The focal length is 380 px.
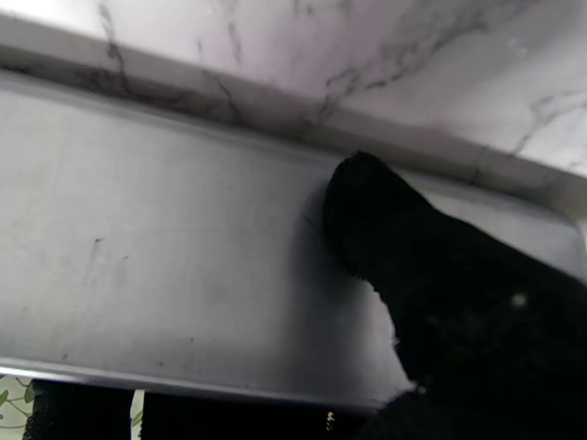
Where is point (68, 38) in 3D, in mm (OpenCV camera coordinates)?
(-50, -41, 82)

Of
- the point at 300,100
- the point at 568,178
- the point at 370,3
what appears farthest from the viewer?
the point at 568,178

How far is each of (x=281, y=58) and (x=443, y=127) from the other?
0.150 ft

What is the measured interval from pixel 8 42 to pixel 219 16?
0.051 metres

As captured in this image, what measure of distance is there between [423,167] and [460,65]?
0.039 metres

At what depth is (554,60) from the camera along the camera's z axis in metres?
0.080

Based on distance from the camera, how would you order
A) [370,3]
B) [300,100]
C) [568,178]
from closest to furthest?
[370,3]
[300,100]
[568,178]

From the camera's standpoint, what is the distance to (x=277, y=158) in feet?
0.302

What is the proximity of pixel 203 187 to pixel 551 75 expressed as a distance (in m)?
0.077

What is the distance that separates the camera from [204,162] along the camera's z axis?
0.281ft

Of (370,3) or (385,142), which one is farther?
(385,142)

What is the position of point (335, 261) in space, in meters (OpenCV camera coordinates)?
(0.010, 0.010, 0.090)

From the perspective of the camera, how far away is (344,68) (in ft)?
0.281

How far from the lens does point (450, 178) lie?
0.386 feet

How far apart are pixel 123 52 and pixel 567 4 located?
0.087 m

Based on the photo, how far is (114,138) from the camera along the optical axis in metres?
0.080

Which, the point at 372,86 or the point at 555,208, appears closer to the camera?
the point at 372,86

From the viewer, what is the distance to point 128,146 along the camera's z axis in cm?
8.1

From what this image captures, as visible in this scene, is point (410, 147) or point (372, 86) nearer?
point (372, 86)

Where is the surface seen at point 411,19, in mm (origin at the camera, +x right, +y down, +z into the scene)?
(22, -37, 74)

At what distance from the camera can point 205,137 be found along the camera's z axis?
0.087m

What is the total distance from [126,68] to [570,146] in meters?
0.113

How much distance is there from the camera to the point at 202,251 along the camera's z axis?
0.081 meters
